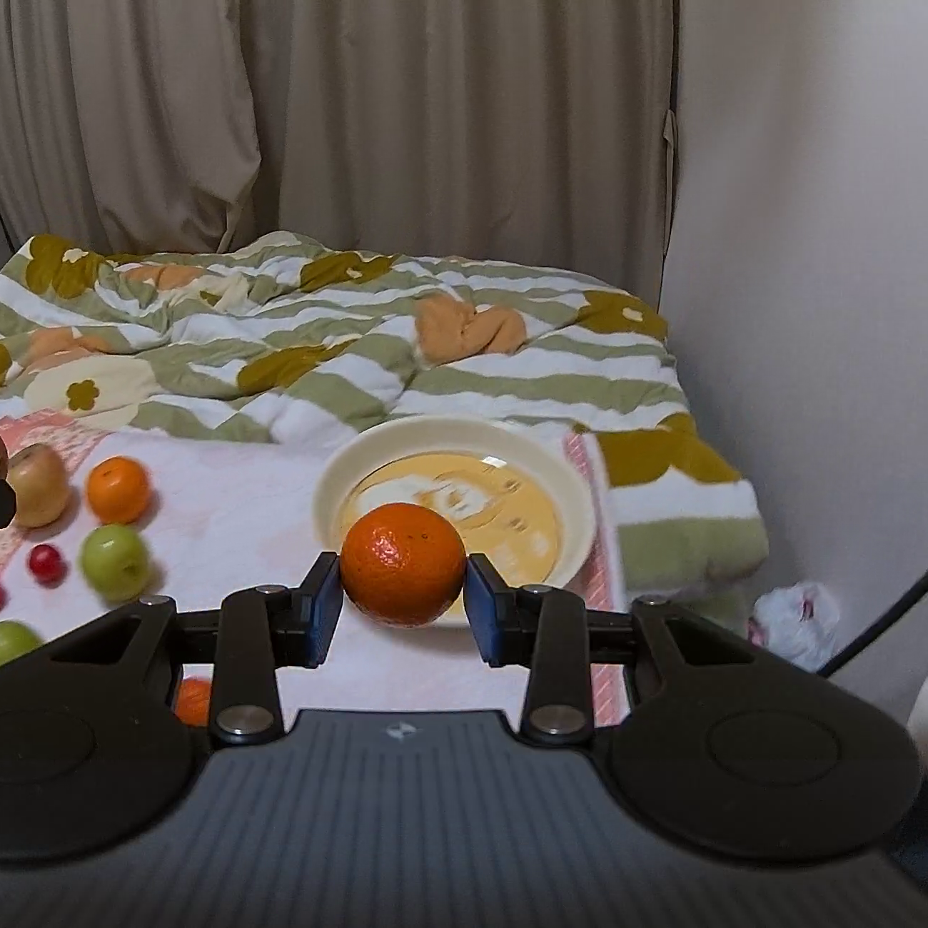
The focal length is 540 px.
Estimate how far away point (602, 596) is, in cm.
32.3
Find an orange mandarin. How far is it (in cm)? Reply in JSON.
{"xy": [403, 563], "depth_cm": 12.8}
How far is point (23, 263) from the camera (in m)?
1.056
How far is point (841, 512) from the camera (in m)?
0.545
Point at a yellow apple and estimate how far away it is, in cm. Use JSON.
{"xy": [38, 486], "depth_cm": 35.9}
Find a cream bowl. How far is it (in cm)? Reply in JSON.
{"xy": [571, 486], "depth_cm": 38.0}
